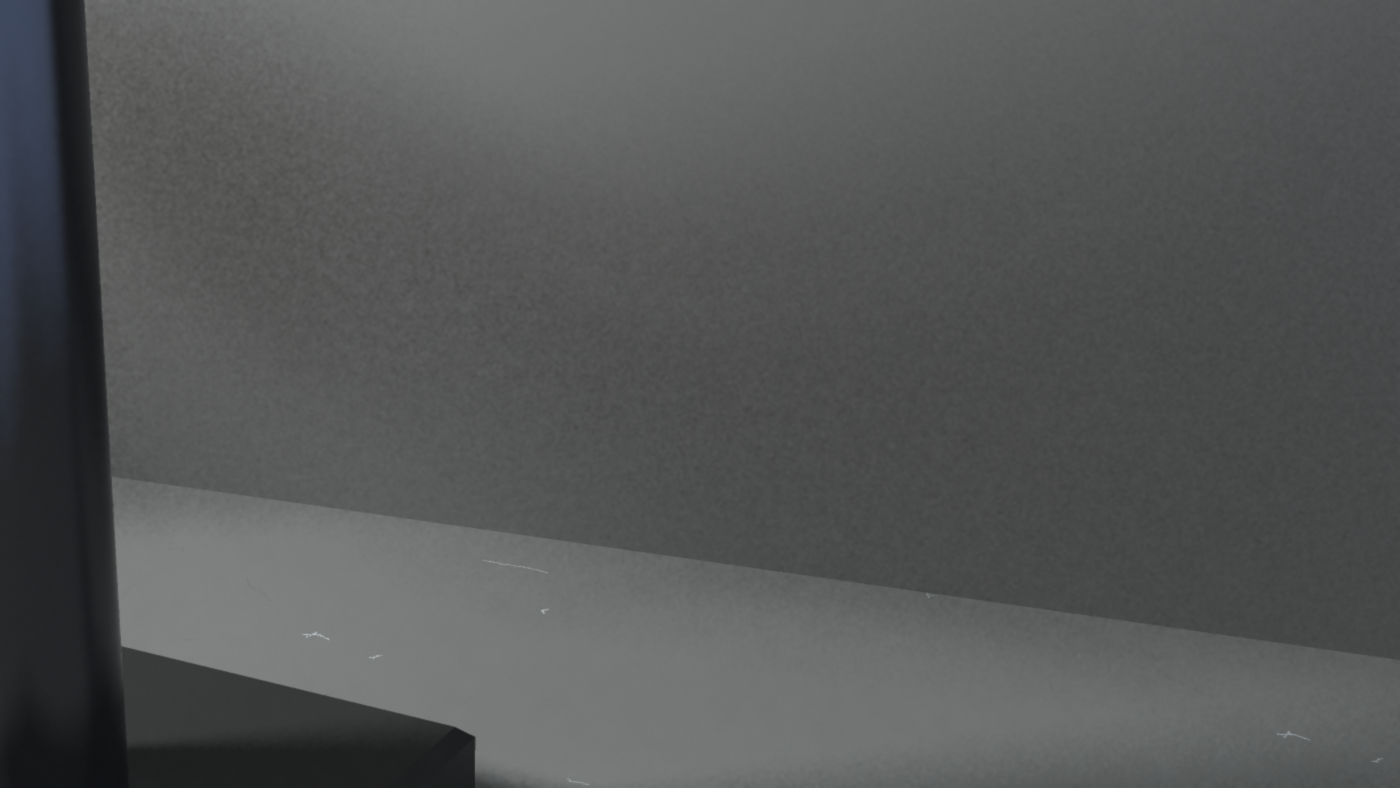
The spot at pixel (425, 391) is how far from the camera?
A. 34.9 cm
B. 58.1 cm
A. 34.9 cm
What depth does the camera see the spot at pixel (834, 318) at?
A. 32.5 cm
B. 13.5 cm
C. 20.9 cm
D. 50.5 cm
A. 32.5 cm
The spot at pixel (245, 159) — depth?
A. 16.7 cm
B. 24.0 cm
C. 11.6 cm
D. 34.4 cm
D. 34.4 cm
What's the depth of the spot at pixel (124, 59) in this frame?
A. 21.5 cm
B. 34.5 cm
B. 34.5 cm
